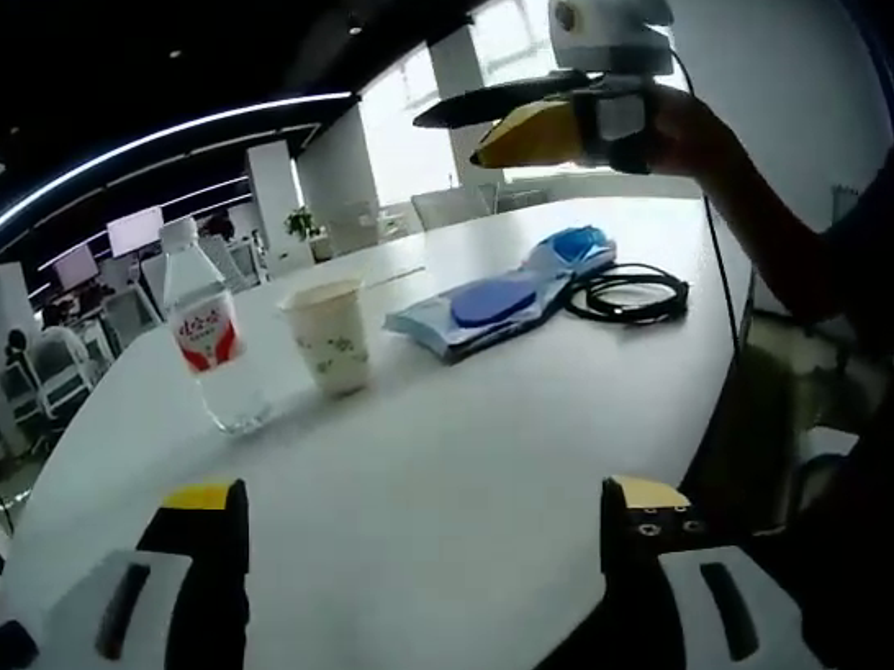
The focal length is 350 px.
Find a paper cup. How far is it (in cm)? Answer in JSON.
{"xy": [325, 315], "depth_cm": 25.0}
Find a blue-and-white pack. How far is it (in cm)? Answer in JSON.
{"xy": [459, 323], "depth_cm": 34.6}
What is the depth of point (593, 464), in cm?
15.7
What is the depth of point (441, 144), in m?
3.47
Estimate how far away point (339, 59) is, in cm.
312.8
